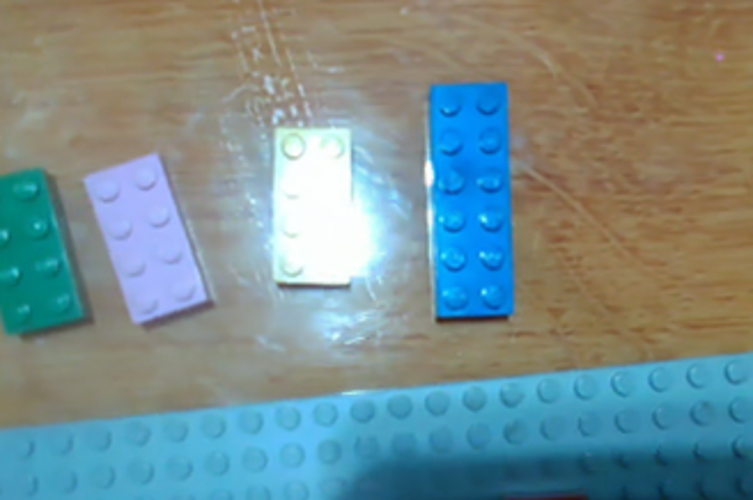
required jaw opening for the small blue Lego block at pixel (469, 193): 17 millimeters
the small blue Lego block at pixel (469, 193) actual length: 48 millimeters
